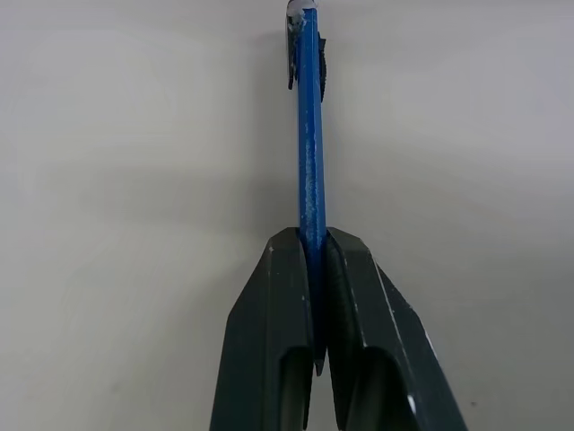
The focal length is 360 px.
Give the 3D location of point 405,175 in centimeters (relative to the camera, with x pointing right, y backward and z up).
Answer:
(3.8, -11.2, 1.3)

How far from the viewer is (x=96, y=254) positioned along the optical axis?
3.97 inches

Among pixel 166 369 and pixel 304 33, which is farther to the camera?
pixel 304 33

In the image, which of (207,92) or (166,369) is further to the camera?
(207,92)

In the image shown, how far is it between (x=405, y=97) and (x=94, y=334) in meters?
0.121

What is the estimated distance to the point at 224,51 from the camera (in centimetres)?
12.8

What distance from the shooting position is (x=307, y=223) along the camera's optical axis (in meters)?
0.089

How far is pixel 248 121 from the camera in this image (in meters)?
0.117

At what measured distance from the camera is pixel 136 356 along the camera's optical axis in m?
0.089

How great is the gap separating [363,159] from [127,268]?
0.078 m

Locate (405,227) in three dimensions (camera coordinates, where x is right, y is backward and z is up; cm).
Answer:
(3.6, -10.6, -0.3)

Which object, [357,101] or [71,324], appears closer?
[71,324]

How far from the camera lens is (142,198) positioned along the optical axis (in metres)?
0.107

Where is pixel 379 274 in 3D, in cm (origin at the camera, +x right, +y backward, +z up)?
(1.8, -7.0, -1.1)

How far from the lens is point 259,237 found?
0.335ft

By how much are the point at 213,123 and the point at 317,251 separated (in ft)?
0.197

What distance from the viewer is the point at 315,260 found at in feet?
0.273

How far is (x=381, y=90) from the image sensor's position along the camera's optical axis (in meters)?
0.123

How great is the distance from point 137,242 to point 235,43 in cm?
8.0

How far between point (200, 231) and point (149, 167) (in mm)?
28

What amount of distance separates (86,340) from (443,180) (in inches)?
4.48
